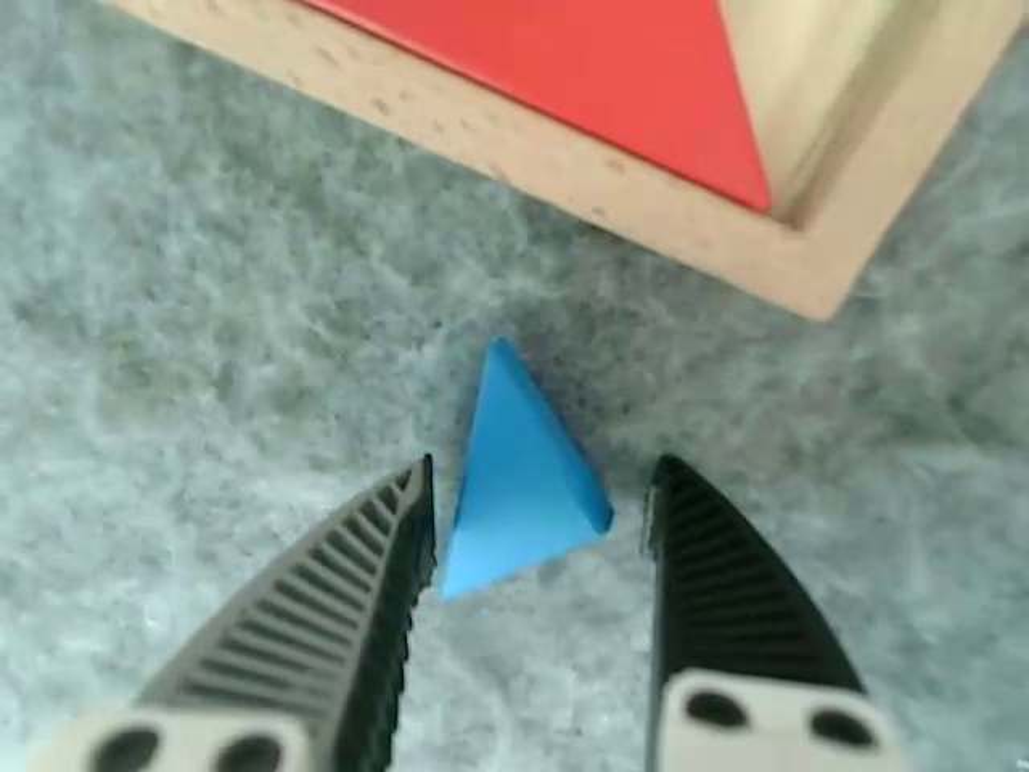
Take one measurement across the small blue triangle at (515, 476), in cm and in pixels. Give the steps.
True span: about 2.2 cm
Edges: (467, 467), (604, 494)
Span in the image = sqrt((604 - 467)^2 + (494 - 467)^2) = 140 px
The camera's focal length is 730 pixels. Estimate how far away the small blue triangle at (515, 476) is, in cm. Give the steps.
Depth = focal length * true span / span in the image = 730 * 2.2 / 140 = 11.5 cm
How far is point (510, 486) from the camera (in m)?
0.111
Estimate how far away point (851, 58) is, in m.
0.093
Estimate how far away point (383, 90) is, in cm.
9.2
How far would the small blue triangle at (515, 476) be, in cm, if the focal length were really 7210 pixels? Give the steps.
Depth = focal length * true span / span in the image = 7210 * 2.2 / 140 = 113.3 cm
